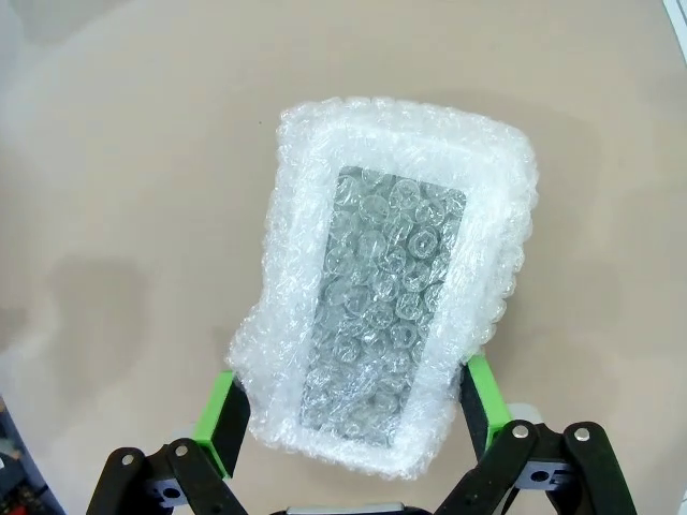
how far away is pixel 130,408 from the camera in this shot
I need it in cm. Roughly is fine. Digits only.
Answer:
23
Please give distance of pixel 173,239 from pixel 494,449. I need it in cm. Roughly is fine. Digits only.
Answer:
19
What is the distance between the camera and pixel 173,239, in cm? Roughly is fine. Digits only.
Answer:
20
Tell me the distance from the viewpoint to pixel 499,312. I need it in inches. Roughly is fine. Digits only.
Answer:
5
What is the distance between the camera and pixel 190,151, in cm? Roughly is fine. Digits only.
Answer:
19
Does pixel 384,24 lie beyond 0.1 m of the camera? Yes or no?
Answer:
Yes
